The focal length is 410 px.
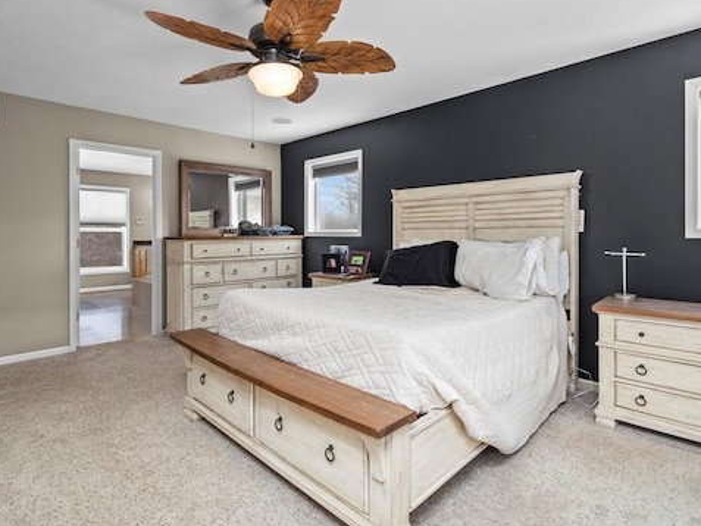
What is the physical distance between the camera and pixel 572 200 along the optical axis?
123 inches

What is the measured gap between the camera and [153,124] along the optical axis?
14.7 feet

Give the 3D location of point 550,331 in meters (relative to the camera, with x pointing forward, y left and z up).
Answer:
(2.73, -1.26, -0.43)

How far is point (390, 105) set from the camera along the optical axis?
4079 mm

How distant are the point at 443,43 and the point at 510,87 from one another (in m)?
1.03

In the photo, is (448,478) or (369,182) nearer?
(448,478)

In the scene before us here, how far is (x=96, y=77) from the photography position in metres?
3.17

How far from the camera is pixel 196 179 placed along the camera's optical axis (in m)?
4.90

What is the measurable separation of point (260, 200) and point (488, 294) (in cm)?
362

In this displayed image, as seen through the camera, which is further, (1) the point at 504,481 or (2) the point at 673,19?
(2) the point at 673,19

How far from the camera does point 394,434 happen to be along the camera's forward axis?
151cm

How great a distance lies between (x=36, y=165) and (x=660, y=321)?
4.99 m

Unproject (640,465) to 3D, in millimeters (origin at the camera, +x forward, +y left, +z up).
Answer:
(2203, -1431, -1000)

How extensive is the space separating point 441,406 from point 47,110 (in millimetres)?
4299

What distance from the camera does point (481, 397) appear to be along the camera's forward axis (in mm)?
1914

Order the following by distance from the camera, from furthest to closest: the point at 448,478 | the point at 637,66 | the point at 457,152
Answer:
1. the point at 457,152
2. the point at 637,66
3. the point at 448,478

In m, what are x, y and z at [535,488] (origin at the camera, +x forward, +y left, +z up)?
(1.98, -0.83, -1.02)

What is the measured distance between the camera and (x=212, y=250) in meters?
4.53

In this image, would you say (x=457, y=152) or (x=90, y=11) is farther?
(x=457, y=152)

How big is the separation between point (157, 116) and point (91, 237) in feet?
15.5

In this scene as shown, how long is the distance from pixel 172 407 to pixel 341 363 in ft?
4.95

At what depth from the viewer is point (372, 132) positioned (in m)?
4.63

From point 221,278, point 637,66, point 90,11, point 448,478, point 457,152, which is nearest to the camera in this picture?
point 448,478
